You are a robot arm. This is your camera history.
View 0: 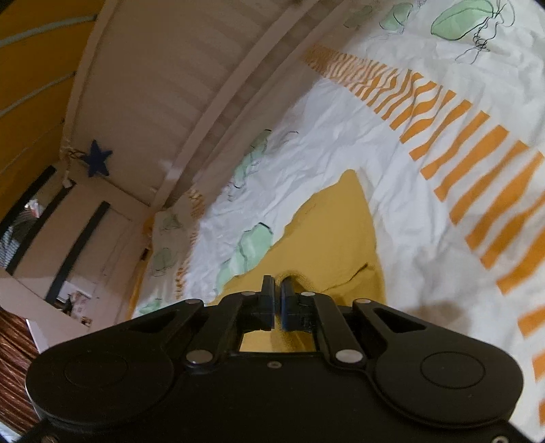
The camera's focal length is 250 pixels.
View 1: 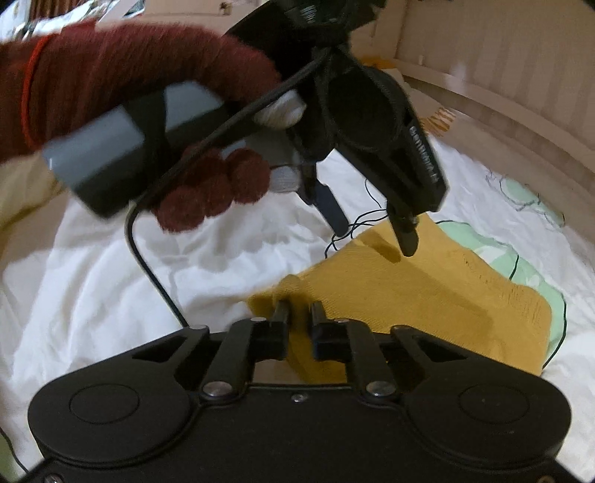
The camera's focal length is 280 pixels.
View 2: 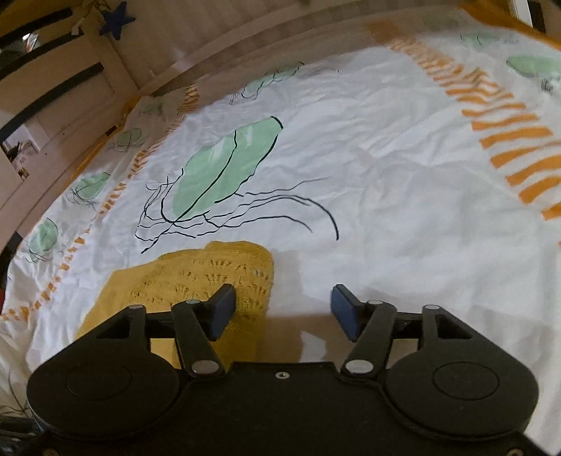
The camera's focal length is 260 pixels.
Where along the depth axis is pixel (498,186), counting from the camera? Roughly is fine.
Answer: Roughly 0.16 meters
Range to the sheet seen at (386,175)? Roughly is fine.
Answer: Roughly 0.22 meters
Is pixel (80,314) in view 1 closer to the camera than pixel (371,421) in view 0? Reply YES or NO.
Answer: NO
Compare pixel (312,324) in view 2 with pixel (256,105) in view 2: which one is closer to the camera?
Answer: Pixel (312,324) in view 2
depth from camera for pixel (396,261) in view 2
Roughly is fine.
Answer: Roughly 0.16 meters
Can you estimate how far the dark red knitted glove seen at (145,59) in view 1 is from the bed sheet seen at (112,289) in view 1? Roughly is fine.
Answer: Roughly 0.16 meters
